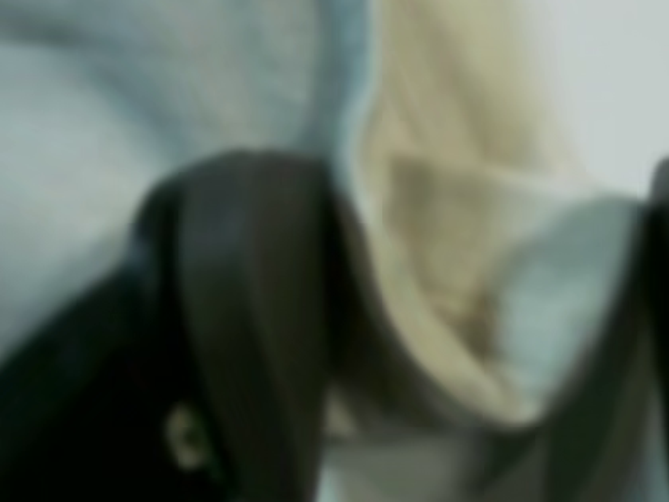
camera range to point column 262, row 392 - 8.5 centimetres
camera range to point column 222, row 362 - 8.4 centimetres
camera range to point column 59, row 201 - 13.3 centimetres
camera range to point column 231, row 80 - 12.9 centimetres
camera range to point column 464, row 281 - 10.9 centimetres
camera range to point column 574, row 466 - 10.2 centimetres
